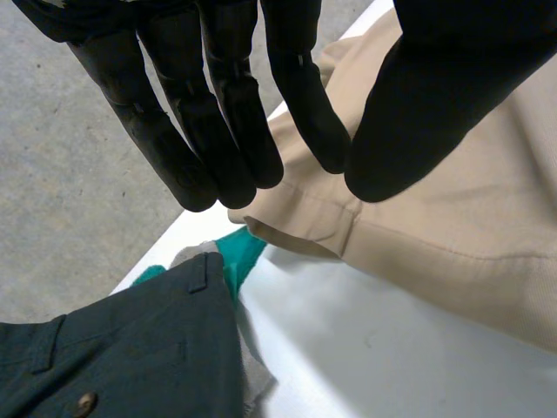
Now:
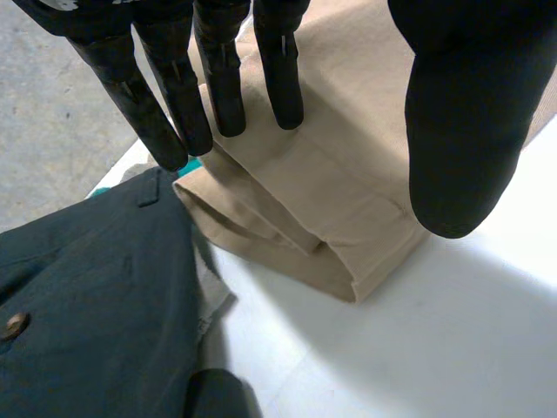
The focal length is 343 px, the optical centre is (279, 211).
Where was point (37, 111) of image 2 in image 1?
[99, 191]
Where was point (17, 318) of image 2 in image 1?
[87, 397]
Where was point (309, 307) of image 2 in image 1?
[344, 397]
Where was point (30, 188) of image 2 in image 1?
[87, 259]
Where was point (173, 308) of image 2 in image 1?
[222, 394]
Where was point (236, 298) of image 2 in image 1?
[277, 382]
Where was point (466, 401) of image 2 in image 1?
out of view
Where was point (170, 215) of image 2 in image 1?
[217, 302]
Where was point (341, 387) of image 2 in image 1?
out of view
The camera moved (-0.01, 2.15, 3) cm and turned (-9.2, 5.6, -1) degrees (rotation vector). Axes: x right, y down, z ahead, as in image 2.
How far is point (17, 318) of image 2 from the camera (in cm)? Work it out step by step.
In image 1: (87, 397)
Lens distortion: small
Without the rotation = (87, 397) rotated by (9.2, -5.6, 1) degrees = (53, 336)
Shift in x = 53 - 17 = 36 px
Pixels from centre = 53 - 279 = -226 px
Depth = (focal length * move right - pixels from centre * move ahead) / shift = (343 * (-0.01) - (-226) * 3) / 36 = (-3.43 - (-678)) / 36 = 674.57 / 36 = 18.7 cm
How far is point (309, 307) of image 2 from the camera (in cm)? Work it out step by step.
In image 1: (344, 397)
Lens distortion: small
Without the rotation = (344, 397) rotated by (9.2, -5.6, 1) degrees = (304, 330)
Shift in y = 330 - 307 = 23 px
Pixels from centre = 330 - 211 = 119 px
Depth = (focal length * move down - pixels from centre * move ahead) / shift = (343 * 2.15 - 119 * 3) / 23 = (737.45 - 357) / 23 = 380.45 / 23 = 16.5 cm
